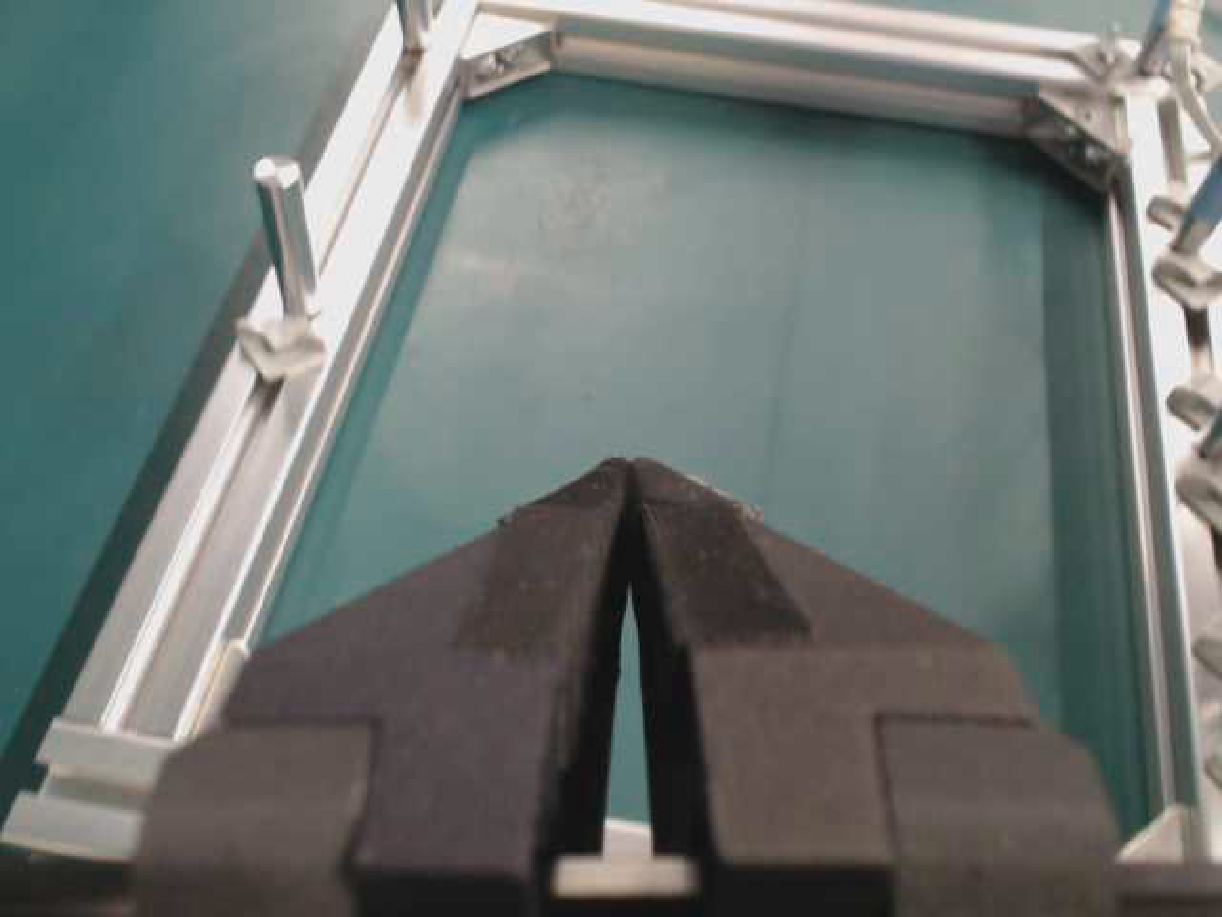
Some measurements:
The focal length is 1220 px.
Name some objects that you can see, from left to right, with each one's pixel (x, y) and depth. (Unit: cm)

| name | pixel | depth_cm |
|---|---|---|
| silver aluminum frame | [199, 587] | 31.8 |
| silver metal peg | [277, 180] | 32.3 |
| metal corner bracket | [499, 52] | 46.7 |
| metal corner bracket | [1085, 132] | 43.8 |
| silver metal peg | [1110, 52] | 44.5 |

